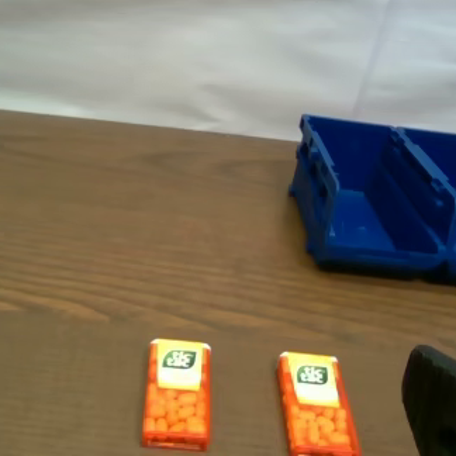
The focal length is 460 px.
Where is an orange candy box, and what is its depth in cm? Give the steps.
Location: (176, 406)
Opposite edges: (147, 392), (210, 397)
Apparent size = √((210 − 147)² + (397 − 392)²) = 63 px
Actual size ≈ 3.7 cm
Depth = focal length × actual size / apparent size = 460 × 3.7 / 63 = 27.0 cm
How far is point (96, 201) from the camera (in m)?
0.449
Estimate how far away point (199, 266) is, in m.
0.382
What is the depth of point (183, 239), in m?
0.411
